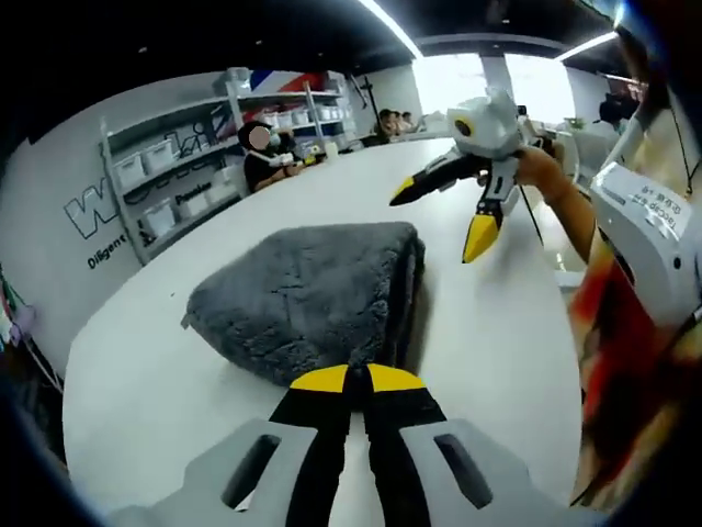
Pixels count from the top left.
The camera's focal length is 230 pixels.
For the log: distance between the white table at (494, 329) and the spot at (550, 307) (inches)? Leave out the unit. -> 2.6
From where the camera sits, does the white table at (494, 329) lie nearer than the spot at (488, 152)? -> yep
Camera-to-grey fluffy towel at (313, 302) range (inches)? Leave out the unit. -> 6.2
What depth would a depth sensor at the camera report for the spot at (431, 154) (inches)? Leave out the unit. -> 35.3
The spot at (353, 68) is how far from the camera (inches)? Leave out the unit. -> 167.3
